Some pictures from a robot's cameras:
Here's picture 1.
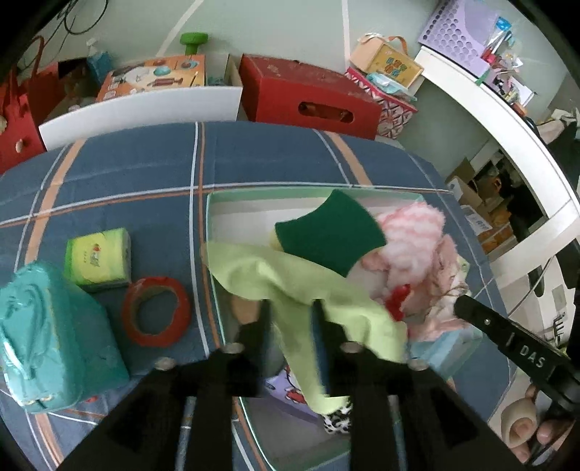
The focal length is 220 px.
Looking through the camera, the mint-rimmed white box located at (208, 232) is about 167 mm away.
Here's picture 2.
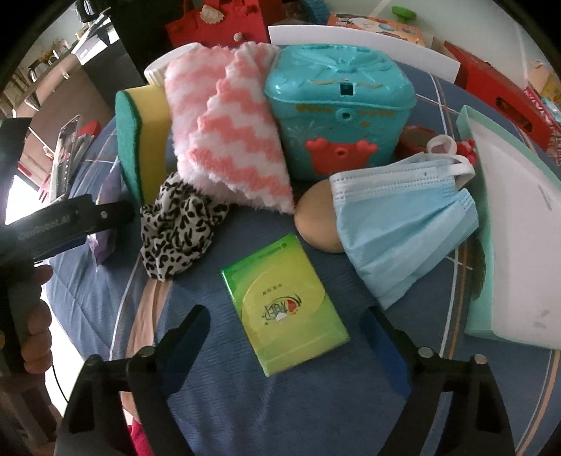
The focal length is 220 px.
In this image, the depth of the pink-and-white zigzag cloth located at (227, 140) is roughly 96 mm.
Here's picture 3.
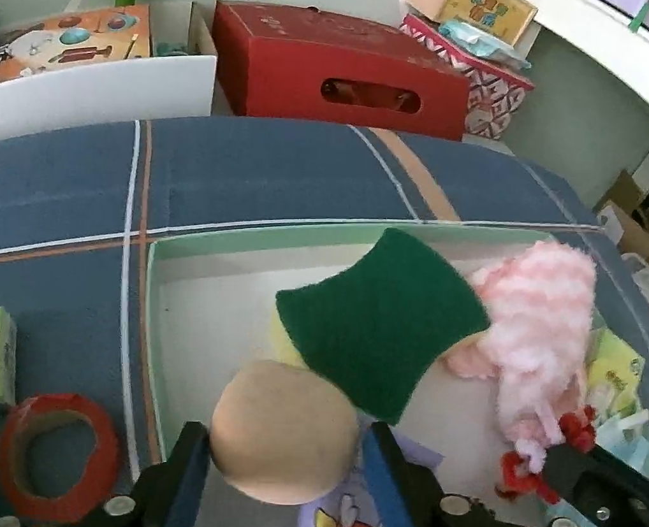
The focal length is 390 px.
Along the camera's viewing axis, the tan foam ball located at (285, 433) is 105 mm out.
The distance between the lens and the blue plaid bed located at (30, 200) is 208 mm.
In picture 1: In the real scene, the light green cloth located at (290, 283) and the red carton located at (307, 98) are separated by 424 mm, point to point.
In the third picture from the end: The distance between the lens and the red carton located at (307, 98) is 395 mm.
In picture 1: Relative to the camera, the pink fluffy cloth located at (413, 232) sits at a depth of 202 mm.
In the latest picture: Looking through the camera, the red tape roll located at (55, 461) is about 120 mm away.
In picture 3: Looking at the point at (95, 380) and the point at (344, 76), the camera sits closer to the point at (95, 380).
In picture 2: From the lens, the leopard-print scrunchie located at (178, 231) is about 126 mm away.
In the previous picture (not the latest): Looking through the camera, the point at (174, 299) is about 137 mm away.
